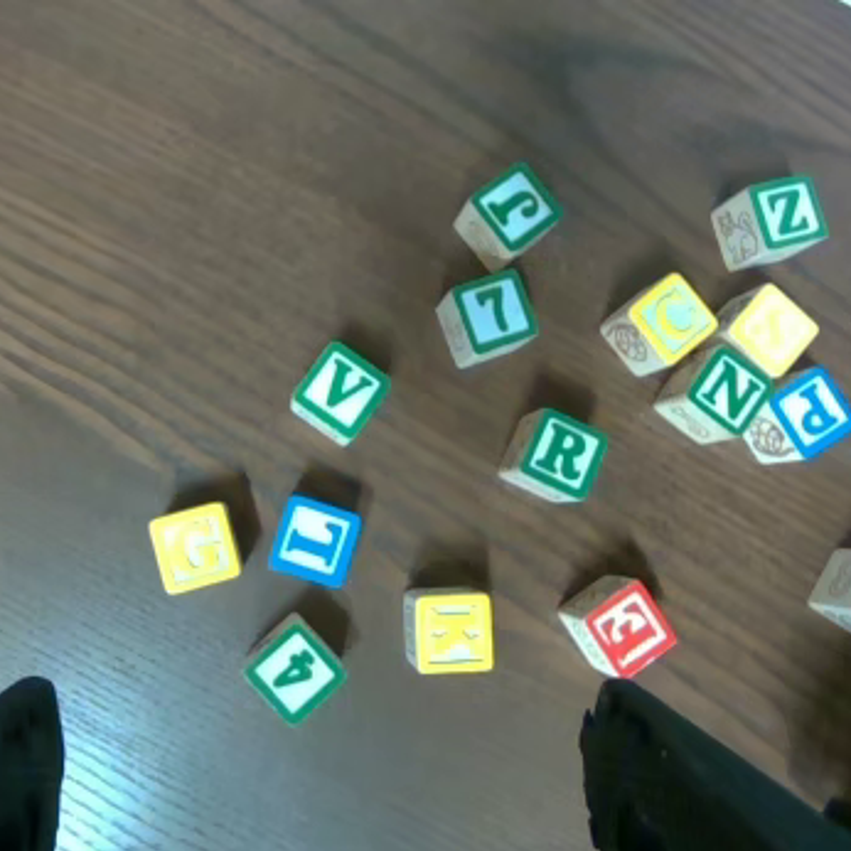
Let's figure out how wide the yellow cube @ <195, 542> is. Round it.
3 centimetres

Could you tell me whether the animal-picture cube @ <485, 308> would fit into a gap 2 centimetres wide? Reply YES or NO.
NO

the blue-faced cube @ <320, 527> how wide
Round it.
3 centimetres

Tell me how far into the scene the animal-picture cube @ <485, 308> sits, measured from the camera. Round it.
33 centimetres

